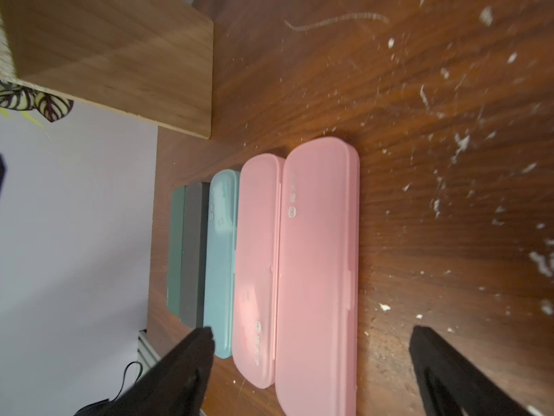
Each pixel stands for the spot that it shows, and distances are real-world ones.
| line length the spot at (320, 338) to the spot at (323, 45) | 10 inches |
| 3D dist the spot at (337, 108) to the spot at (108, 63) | 13 inches |
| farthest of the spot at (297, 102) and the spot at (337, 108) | the spot at (297, 102) |
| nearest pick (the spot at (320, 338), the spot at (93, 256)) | the spot at (320, 338) |
